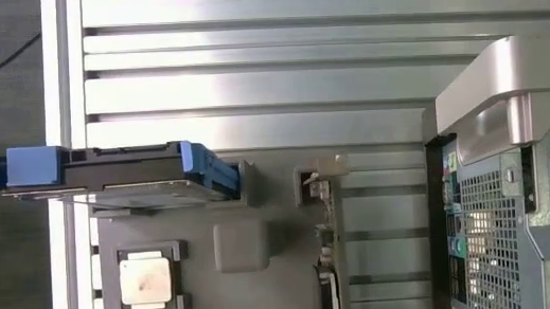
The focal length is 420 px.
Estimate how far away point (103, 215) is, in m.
0.337
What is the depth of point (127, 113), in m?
0.380
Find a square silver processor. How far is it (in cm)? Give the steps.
Location: (145, 280)
Edge pixels: (120, 282), (170, 279)
Span in pixels = sqrt((170 - 120)^2 + (282 - 279)^2) = 50 px
Actual span: about 4.3 cm
Depth = focal length * actual span / span in pixels = 420 * 4.3 / 50 = 36.1 cm
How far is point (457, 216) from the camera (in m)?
0.338
